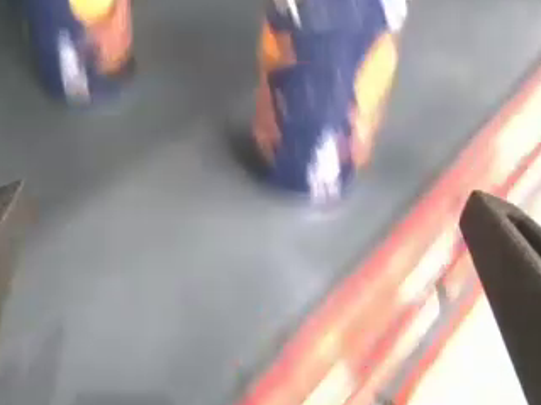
How long would a straight line from point <317, 246> to the back can at <66, 11> be? 19.9 cm
the depth at the back can at <66, 11>? 31.9 cm
Say the depth of point <346, 121>. 28.8 cm
Taking depth into account, what's the distance between point <68, 326> and point <457, 158>? 26.1 cm
point <457, 158> further than 60 cm from cam
(yes/no) no
